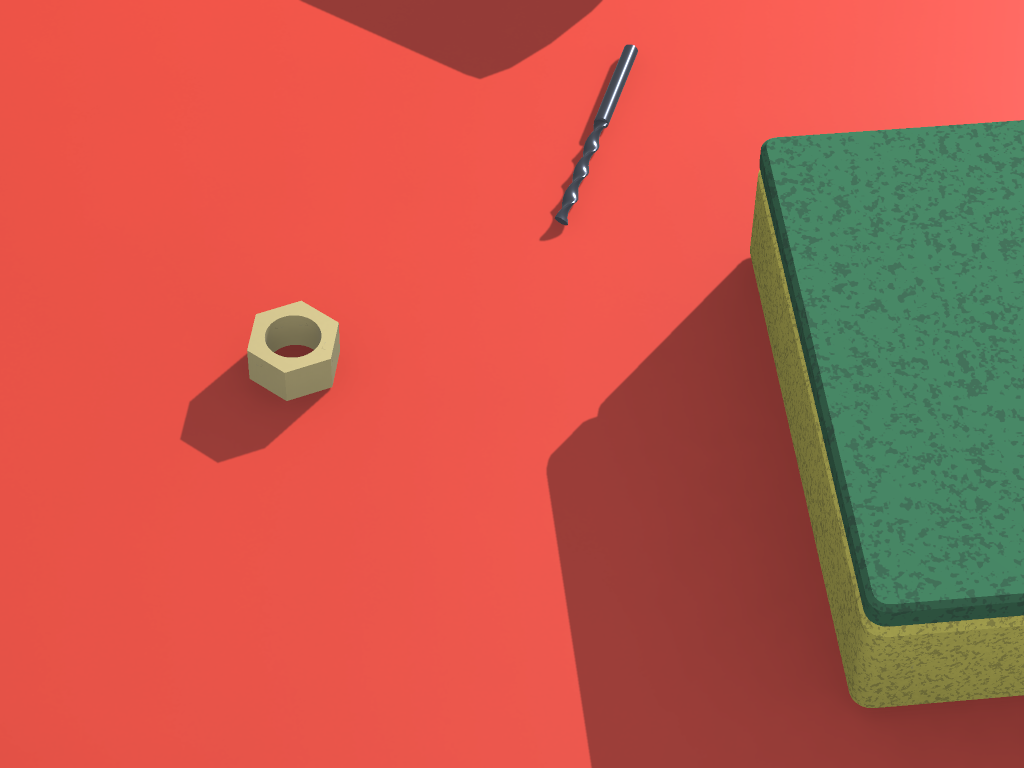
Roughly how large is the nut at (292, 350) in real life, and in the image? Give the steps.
Actual size ≈ 2.0 cm
Edges: (283, 398), (303, 302)
Size in the image = √((303 − 283)² + (398 − 302)²) = 98 px
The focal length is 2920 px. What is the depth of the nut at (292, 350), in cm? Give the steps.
Depth = focal length × actual size / size in the image = 2920 × 2.0 / 98 = 59.6 cm
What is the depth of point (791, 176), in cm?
55.2
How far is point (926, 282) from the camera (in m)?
0.54
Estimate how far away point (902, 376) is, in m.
0.52
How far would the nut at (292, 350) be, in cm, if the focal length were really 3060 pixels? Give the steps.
Depth = focal length × actual size / size in the image = 3060 × 2.0 / 98 = 62.4 cm
